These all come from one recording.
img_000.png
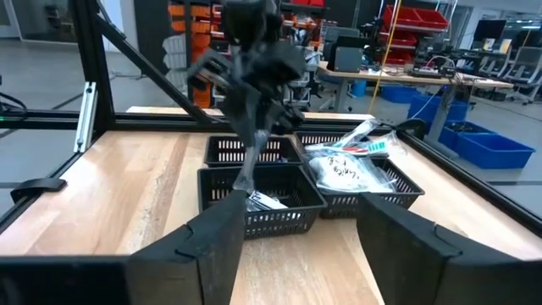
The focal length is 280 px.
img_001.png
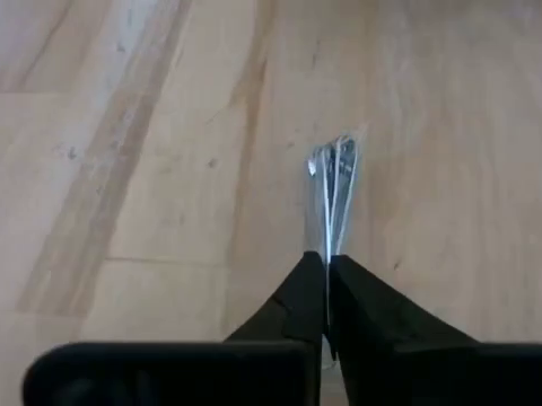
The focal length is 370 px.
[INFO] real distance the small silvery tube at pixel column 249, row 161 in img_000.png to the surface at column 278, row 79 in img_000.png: 4.7 inches
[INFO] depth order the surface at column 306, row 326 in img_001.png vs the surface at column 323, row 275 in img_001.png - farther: The surface at column 323, row 275 in img_001.png
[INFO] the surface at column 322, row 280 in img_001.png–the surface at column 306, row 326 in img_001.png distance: 0.9 inches
